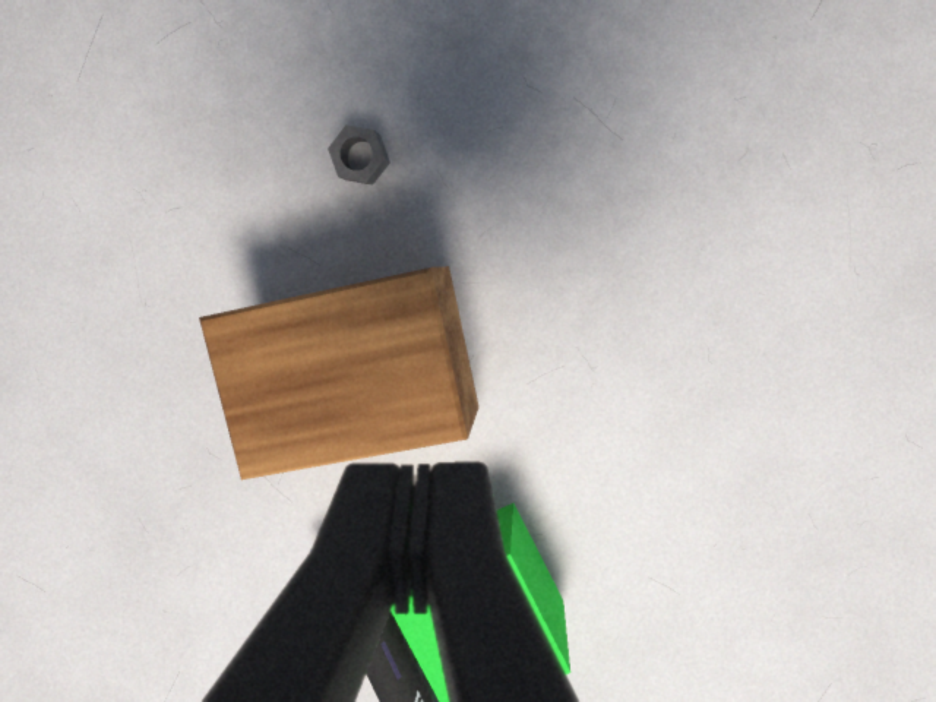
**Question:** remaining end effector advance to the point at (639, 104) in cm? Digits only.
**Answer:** 12.5

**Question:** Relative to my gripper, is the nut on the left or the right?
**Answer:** left

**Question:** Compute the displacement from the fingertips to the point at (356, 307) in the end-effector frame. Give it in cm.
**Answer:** left by 2.2, then up by 0.2, then forward by 7.1

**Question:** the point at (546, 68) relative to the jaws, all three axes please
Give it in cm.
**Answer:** right by 3.3, then up by 5.5, then forward by 13.2

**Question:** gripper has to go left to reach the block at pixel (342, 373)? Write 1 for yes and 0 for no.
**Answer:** 1

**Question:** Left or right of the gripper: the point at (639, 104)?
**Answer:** right

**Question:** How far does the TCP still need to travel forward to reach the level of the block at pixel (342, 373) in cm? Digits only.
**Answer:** 6.5

